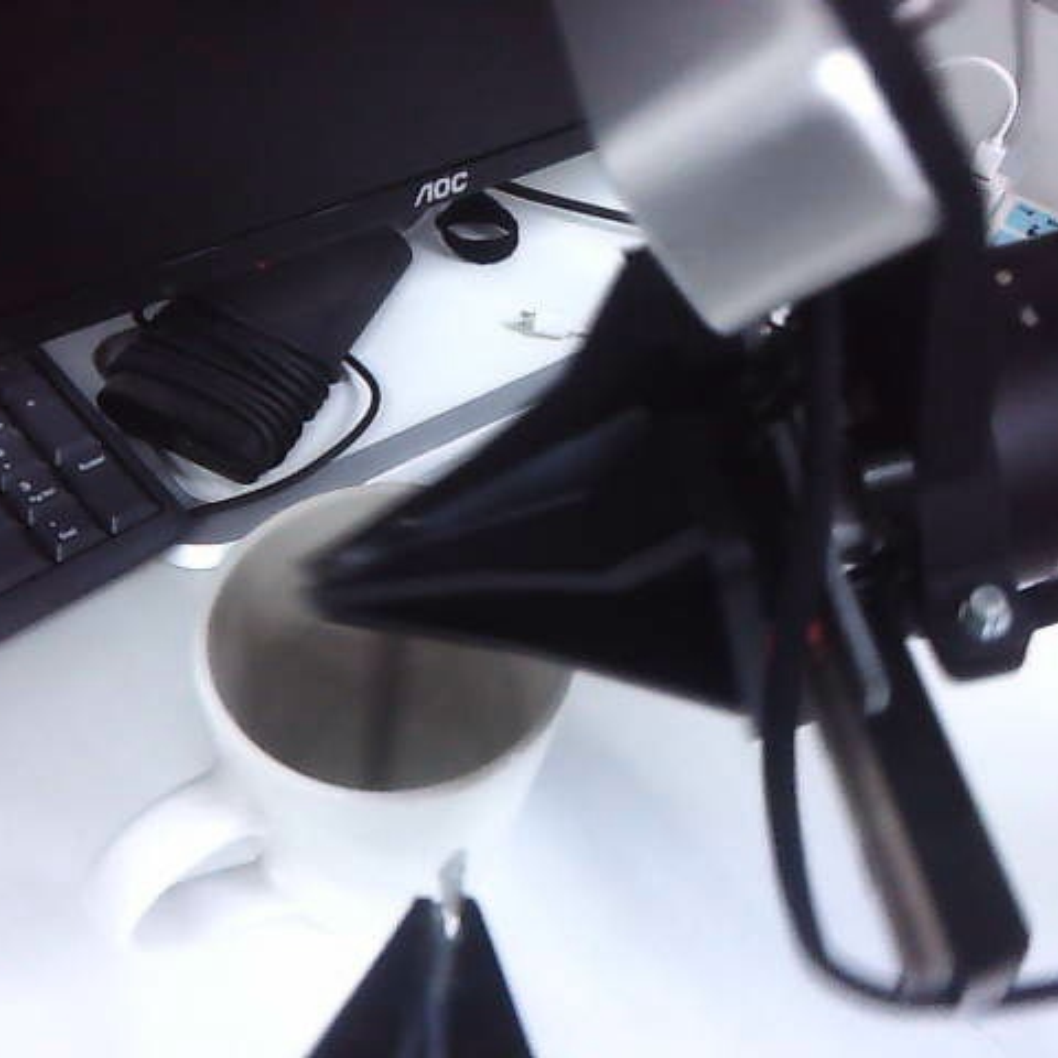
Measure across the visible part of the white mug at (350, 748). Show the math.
True span: about 7.8 cm
Edge pixels: (197, 683), (511, 818)
Span in the image = sqrt((511 - 197)^2 + (818 - 683)^2) = 342 px
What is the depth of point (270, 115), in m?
0.31
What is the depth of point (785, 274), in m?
0.10
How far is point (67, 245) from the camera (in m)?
0.29
